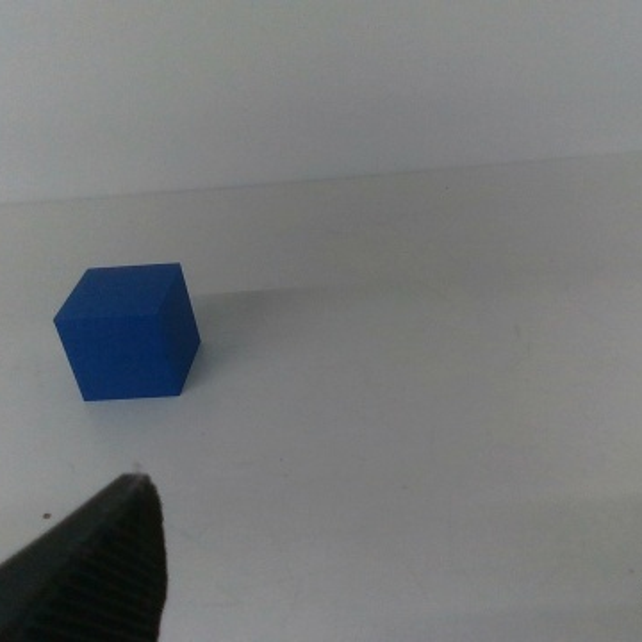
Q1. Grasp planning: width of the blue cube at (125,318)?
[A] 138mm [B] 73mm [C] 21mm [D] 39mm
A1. [B] 73mm

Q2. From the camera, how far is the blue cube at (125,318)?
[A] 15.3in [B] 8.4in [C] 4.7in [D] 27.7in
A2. [A] 15.3in

